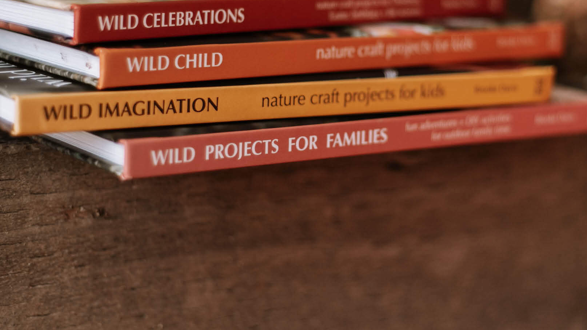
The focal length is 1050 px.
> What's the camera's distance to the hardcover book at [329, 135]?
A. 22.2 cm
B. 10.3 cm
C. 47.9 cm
C. 47.9 cm
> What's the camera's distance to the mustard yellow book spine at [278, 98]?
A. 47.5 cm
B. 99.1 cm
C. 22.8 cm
A. 47.5 cm
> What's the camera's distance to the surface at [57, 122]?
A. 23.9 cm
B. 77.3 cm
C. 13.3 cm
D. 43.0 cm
D. 43.0 cm
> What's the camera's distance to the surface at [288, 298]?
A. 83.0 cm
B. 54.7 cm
B. 54.7 cm
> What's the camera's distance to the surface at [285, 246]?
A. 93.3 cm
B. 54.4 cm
B. 54.4 cm
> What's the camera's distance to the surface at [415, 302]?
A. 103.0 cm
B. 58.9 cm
B. 58.9 cm
